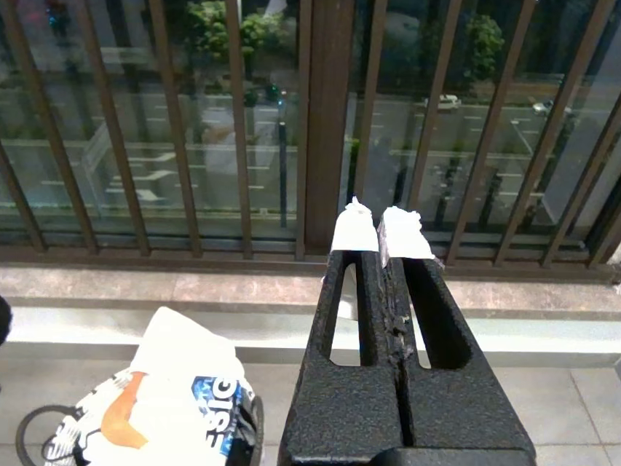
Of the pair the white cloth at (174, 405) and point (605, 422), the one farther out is point (605, 422).
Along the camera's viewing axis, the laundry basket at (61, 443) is 33 inches out.
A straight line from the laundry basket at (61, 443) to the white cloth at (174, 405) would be 8 inches long.
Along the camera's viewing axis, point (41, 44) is 34 inches out.
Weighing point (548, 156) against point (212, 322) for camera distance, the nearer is point (548, 156).
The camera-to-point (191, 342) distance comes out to 37 inches.
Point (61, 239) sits 46 inches from the camera.
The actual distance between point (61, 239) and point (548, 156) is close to 45 inches.
